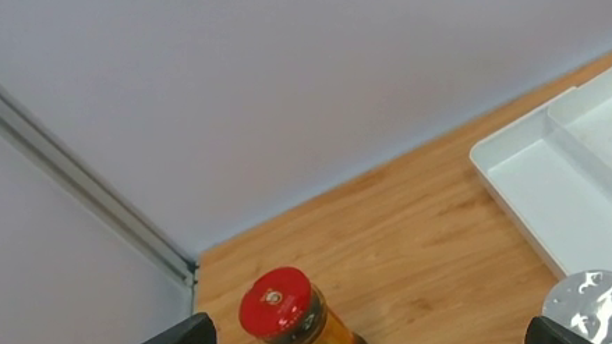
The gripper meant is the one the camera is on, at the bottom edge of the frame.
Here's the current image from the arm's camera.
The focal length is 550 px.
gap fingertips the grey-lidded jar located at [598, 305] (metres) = 0.196
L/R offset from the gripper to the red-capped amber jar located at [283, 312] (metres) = 0.071 left
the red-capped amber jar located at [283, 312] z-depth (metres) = 0.430
